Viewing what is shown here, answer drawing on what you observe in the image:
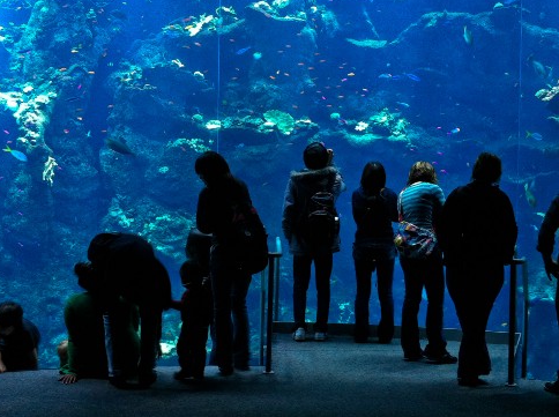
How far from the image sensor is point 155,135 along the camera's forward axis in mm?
26077

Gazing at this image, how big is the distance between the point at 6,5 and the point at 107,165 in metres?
16.8

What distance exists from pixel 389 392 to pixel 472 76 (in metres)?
26.1

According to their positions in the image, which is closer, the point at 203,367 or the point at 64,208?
the point at 203,367

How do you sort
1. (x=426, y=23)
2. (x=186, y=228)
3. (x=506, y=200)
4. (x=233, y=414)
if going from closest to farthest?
(x=233, y=414)
(x=506, y=200)
(x=186, y=228)
(x=426, y=23)

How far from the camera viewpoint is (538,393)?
535 centimetres

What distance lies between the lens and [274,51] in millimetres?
26391

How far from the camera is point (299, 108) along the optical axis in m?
26.7

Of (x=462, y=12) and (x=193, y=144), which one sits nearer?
(x=193, y=144)

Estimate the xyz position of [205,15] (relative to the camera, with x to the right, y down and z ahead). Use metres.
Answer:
(-2.69, -6.98, 26.48)

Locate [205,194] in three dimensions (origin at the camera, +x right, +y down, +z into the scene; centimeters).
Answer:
(-56, -10, 553)

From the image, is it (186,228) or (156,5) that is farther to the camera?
(156,5)

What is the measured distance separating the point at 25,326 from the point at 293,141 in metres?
18.9

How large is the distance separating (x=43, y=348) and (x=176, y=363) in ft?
19.2

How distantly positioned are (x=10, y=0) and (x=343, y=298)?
23.3 metres

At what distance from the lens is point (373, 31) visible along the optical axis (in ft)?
101

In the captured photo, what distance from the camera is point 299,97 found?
26982mm

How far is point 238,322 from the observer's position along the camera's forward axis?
5903mm

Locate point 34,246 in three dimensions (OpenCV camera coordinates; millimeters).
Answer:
(-8537, 1326, 25480)

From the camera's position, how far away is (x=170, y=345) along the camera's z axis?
21.5 metres

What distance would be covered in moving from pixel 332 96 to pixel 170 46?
20.9ft

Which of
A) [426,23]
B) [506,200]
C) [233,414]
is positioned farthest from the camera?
[426,23]

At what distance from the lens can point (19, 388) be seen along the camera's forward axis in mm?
5303
